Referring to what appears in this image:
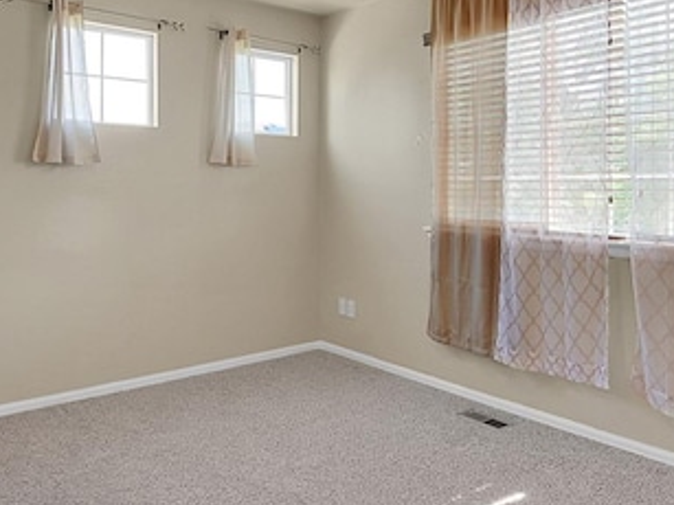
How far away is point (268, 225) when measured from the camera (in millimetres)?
4727

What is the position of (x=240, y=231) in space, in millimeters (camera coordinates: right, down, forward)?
(-673, -162, 4584)

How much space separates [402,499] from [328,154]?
2.79m

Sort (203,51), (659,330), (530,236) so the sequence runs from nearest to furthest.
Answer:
(659,330) → (530,236) → (203,51)

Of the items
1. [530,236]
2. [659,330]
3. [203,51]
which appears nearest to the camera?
[659,330]

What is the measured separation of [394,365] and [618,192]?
80.0 inches

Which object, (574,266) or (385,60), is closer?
(574,266)

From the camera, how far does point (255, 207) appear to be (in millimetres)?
4642

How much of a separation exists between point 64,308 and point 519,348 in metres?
2.61

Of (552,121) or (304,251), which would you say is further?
(304,251)

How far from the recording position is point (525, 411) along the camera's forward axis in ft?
11.8

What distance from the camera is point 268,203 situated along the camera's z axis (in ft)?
15.4

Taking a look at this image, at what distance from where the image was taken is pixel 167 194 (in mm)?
4214

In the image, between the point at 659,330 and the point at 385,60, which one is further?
the point at 385,60

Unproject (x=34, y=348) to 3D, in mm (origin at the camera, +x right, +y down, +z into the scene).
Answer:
(-1712, 523, 3819)

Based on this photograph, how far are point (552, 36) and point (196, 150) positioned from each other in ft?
7.81

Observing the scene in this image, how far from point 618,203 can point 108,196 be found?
9.51ft

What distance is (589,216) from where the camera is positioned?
3090 mm

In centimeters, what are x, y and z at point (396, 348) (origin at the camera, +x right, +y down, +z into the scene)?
(41, 63, 442)

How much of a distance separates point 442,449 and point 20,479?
1.87 meters

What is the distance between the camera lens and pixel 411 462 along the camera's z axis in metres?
3.06

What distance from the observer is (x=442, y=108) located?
12.5 feet

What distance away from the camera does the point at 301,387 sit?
415 cm
